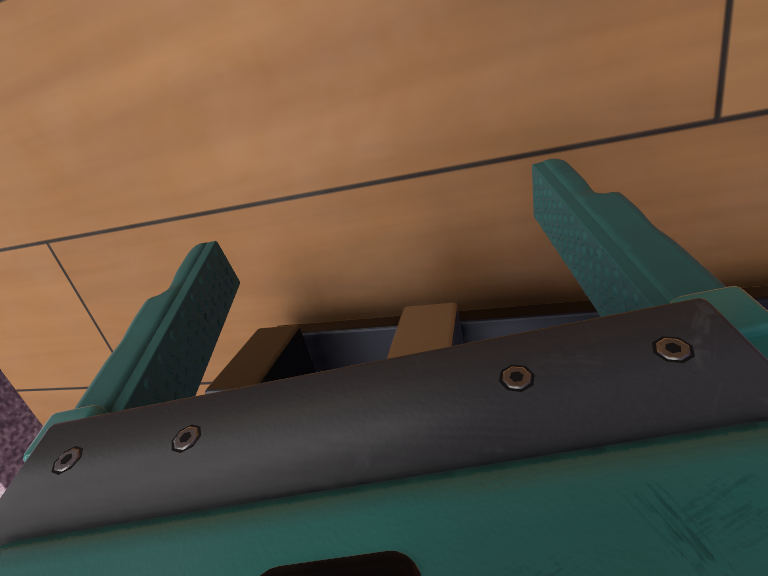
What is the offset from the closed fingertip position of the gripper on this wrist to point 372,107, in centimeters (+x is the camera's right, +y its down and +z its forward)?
(-0.2, -6.1, 4.3)

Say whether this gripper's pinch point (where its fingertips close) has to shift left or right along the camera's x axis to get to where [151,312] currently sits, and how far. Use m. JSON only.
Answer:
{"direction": "left", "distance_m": 0.063}

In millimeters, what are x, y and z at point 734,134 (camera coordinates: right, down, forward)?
(140, -61, 169)

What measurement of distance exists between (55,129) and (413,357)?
10.65 inches

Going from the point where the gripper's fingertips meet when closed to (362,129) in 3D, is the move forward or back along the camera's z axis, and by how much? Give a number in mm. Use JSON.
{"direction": "forward", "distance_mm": 48}

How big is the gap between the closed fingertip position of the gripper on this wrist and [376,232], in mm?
72

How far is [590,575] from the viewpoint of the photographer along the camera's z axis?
3.9cm

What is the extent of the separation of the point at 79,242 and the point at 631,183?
1.032 feet

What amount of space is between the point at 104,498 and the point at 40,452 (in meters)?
0.02

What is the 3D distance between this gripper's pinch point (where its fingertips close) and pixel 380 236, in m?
0.07

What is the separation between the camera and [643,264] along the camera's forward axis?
0.09m

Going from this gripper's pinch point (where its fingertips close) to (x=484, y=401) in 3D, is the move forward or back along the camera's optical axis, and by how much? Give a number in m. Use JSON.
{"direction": "back", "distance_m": 0.094}

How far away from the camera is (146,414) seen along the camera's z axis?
0.234 ft

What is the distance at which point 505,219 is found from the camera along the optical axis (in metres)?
0.20

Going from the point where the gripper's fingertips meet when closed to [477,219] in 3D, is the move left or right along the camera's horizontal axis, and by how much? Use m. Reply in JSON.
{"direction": "right", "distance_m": 0.049}

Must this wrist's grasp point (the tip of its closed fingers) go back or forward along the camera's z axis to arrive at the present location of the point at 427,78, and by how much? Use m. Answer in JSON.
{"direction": "forward", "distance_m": 0.032}

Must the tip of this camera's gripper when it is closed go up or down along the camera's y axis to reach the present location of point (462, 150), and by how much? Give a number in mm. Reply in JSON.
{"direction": "up", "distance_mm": 41}

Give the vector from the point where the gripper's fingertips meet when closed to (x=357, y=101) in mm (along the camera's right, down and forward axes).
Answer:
(-9, -64, 43)

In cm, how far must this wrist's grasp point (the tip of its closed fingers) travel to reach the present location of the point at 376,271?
8.3

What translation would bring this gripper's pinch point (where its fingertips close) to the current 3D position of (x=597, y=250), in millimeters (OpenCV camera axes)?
(53, 13, -53)
